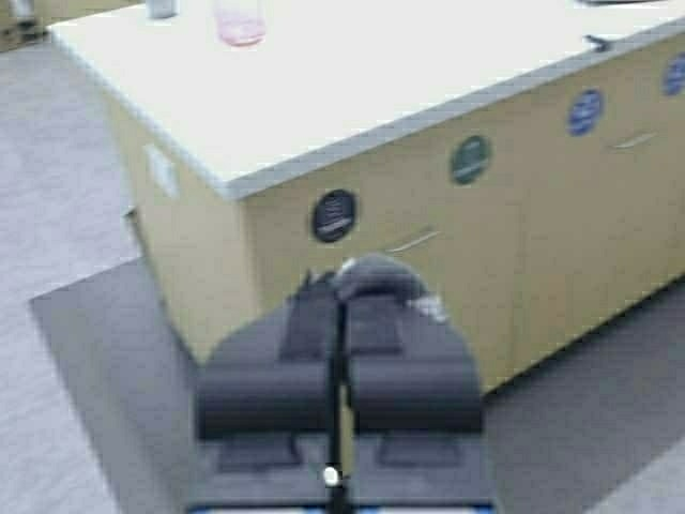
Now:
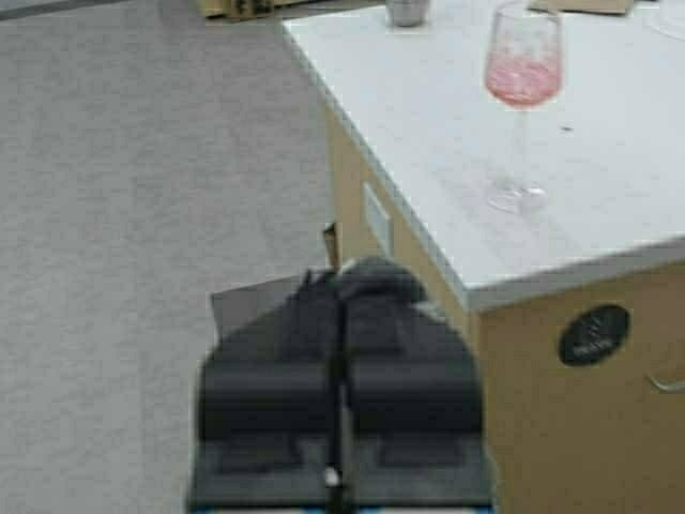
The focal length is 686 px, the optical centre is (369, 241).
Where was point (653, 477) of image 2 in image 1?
hidden
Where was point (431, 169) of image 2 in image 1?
[193, 114]
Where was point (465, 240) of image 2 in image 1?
[221, 154]
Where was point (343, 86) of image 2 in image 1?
[113, 67]
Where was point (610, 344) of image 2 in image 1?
[348, 221]
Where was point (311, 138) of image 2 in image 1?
[103, 148]
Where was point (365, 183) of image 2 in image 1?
[146, 146]
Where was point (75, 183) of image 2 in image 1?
out of view
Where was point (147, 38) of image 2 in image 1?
out of view
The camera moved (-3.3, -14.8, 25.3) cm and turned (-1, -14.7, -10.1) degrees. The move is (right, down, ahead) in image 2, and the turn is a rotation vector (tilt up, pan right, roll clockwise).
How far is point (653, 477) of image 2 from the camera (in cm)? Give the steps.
In image 1: hidden, so can't triangulate
Depth by eye ≈ 97.9 cm
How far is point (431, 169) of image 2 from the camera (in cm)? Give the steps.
In image 1: (193, 114)
Lens distortion: small
With the camera's turn undone = (193, 114) rotated by (1, 14.7, 10.1) degrees = (397, 92)
Disparity in y = 92 - 169 = -77 px
Pixels from centre = 92 - 241 = -149 px
Depth = (focal length × move down - pixels from centre × move ahead) / disparity = (686 × (-14.8) - (-149) × 25.3) / (-77) = (-10152.8 - (-3769.7)) / (-77) = -6383.1 / (-77) = 82.9 cm
